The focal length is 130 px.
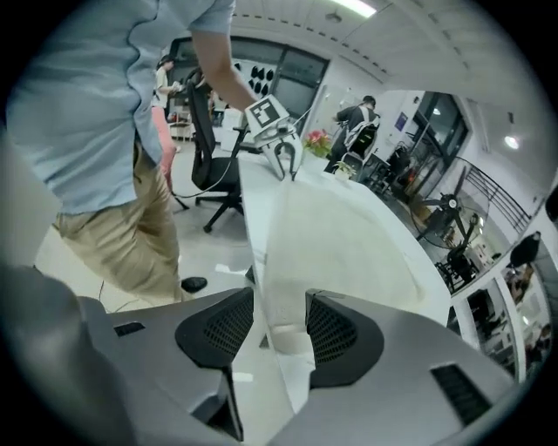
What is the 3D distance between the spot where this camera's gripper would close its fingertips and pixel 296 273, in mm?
54

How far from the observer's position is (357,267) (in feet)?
0.635

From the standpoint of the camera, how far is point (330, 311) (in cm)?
6.3

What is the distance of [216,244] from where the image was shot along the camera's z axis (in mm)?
984

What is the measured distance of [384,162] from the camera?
101.28 inches

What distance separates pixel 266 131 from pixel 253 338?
965 millimetres

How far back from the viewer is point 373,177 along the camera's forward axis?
303.9 centimetres

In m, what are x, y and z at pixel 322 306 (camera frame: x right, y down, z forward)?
(0.026, 0.049, 0.071)

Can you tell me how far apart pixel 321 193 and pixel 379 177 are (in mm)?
3909

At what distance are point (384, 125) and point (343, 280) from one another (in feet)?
12.680

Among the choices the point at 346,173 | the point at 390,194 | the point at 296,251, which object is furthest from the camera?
the point at 390,194

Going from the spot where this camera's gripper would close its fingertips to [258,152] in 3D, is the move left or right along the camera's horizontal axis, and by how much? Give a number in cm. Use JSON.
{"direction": "left", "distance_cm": 10.7}

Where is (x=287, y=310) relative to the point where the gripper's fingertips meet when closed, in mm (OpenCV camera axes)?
(14, 33, 13)

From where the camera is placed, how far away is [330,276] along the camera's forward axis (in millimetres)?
164

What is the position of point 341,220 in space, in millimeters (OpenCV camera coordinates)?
(138, -11, 281)

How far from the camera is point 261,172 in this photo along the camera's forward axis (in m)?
0.331

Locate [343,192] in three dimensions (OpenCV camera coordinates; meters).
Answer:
(0.222, -0.115, 0.432)

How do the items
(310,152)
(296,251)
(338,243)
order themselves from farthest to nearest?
(310,152) > (338,243) > (296,251)

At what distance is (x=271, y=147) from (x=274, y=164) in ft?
0.134

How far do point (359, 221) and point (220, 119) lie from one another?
11.239 feet

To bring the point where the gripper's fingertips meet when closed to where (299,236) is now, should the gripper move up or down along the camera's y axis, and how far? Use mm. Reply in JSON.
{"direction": "up", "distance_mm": 36}

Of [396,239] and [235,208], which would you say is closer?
[396,239]

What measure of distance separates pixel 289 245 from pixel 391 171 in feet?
14.062

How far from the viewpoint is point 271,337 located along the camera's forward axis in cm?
10.0

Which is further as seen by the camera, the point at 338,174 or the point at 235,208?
the point at 235,208

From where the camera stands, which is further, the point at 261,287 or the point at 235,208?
the point at 235,208

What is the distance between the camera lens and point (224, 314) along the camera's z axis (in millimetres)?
62
